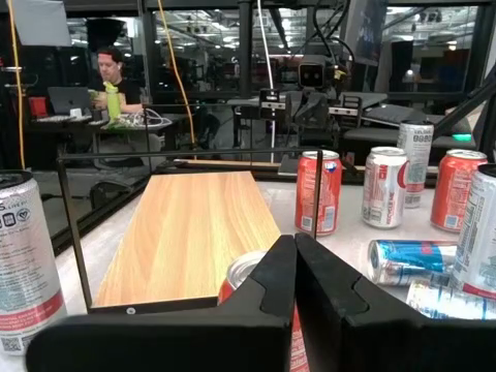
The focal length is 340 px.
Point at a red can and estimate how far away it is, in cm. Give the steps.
Position in the image: (461, 160)
Opposite edges: (438, 227), (468, 150)
Size in the image = sqrt((468 - 438)**2 + (227 - 150)**2) = 83 px
Actual size ~ 12.7 cm
Distance from the camera = focal length * actual size / size in the image = 340 * 12.7 / 83 = 52.0 cm
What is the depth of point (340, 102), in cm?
58.5
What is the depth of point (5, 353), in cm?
29.5
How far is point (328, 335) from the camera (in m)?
0.07
